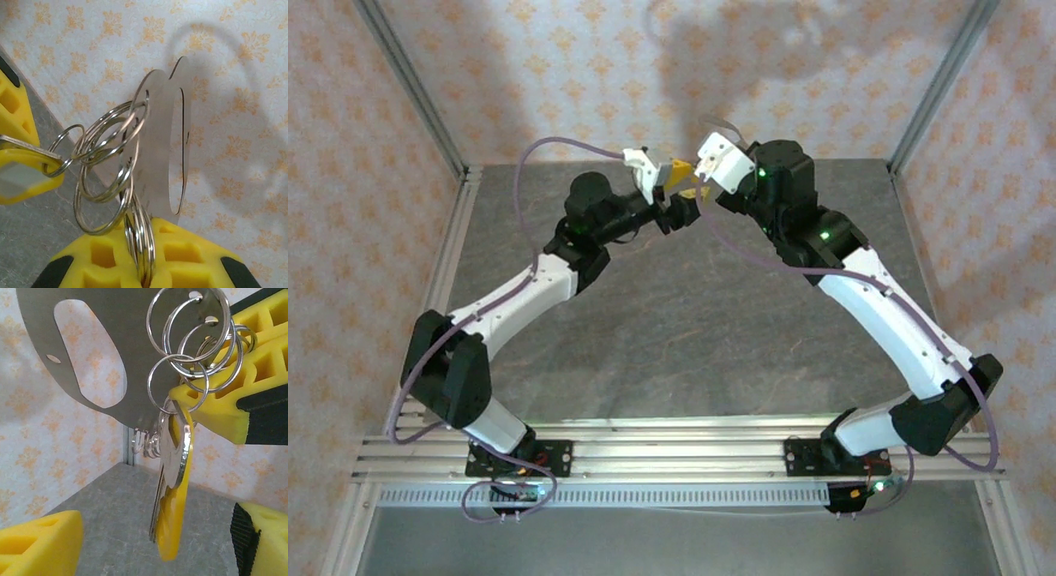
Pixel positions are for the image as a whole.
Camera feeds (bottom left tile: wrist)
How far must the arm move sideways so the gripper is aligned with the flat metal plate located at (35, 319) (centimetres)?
left: 5.1 cm
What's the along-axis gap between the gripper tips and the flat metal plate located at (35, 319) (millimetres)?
about 42 mm
